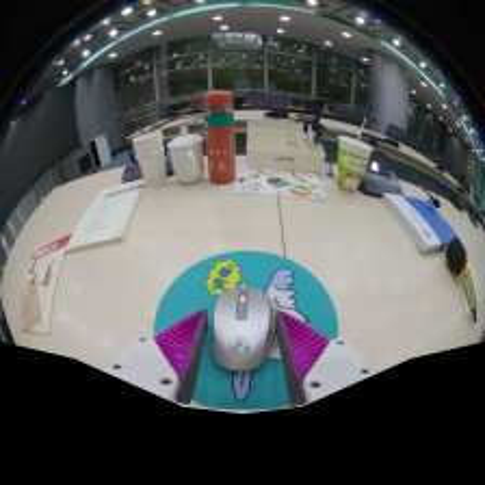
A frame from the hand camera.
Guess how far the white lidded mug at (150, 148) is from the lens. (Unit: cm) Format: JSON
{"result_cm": 37.0}
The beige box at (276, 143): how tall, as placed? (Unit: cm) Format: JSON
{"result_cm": 11.7}
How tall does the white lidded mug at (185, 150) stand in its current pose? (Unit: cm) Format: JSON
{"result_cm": 11.5}
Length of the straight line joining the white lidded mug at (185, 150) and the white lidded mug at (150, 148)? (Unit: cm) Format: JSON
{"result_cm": 9.3}
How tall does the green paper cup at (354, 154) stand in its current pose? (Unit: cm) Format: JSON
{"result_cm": 13.2}
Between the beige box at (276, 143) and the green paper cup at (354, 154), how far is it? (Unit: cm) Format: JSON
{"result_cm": 23.3}
